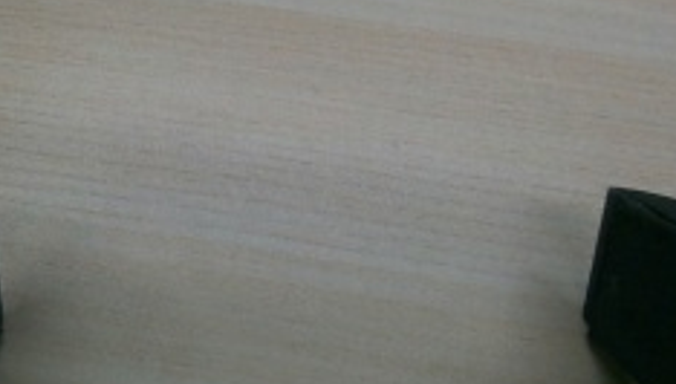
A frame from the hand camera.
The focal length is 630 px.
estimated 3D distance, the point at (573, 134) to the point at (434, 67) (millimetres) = 27
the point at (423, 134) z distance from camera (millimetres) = 117
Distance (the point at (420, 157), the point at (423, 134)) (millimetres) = 5
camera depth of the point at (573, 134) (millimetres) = 122
